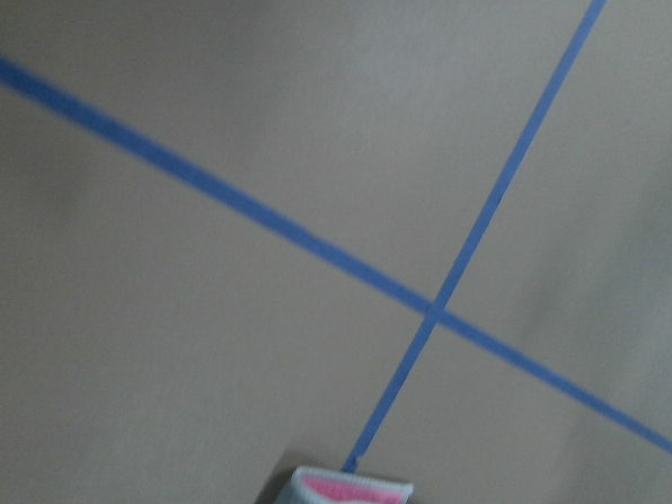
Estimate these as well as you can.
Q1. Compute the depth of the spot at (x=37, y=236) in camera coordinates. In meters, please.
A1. Its depth is about 0.220m.

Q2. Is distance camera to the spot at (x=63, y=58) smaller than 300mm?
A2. yes

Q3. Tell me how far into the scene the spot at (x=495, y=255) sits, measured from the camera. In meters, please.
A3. Its depth is about 0.334m.

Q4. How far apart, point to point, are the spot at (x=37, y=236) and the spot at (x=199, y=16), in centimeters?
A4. approx 11.8cm

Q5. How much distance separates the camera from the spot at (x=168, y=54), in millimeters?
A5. 230mm from the camera.

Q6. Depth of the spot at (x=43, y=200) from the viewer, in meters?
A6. 0.219m, roughly.

